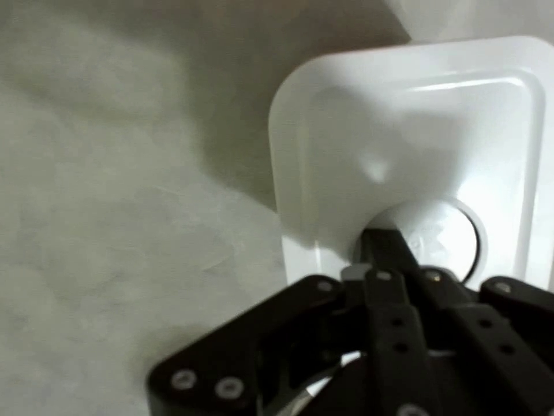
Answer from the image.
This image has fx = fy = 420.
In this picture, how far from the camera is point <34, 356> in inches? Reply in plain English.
About 16.6 inches from the camera.

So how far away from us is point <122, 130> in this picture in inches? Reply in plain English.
I'd estimate 12.8 inches.

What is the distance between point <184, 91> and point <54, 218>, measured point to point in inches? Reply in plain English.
approx 6.1 inches

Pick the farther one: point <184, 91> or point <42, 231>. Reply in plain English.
Point <42, 231> is the farther one.

